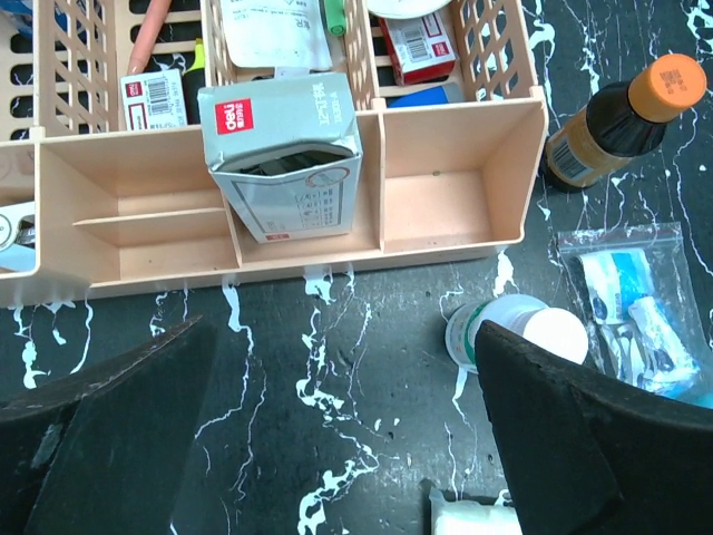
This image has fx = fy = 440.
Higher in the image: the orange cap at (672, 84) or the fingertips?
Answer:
the orange cap at (672, 84)
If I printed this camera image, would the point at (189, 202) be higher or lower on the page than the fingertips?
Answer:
higher
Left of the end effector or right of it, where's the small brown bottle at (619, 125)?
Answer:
right
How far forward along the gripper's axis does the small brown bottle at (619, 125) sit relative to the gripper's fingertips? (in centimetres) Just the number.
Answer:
12.8
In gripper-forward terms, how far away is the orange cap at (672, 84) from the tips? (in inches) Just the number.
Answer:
4.8
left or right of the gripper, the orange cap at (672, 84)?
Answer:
right
